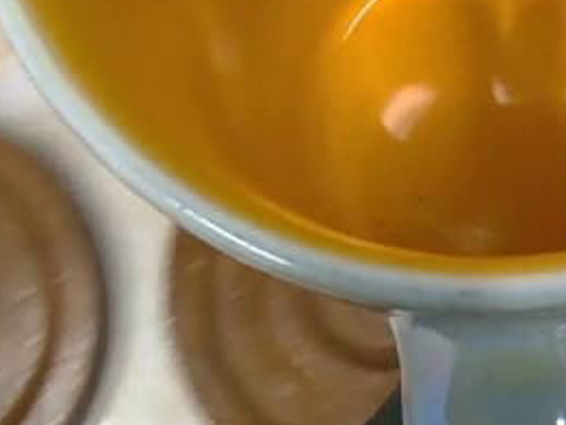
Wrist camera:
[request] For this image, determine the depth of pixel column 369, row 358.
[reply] 237 mm
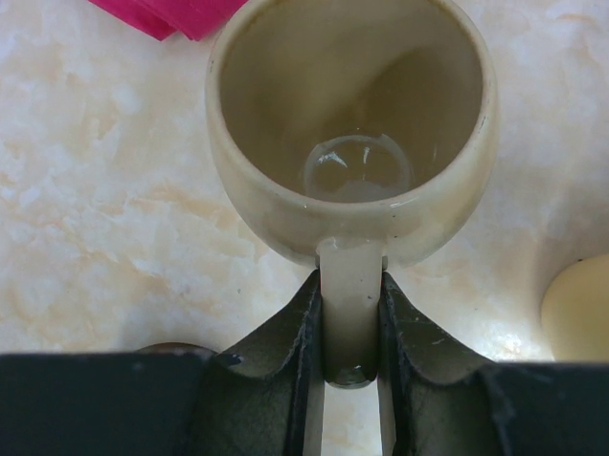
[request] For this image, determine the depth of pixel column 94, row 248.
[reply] 250 mm
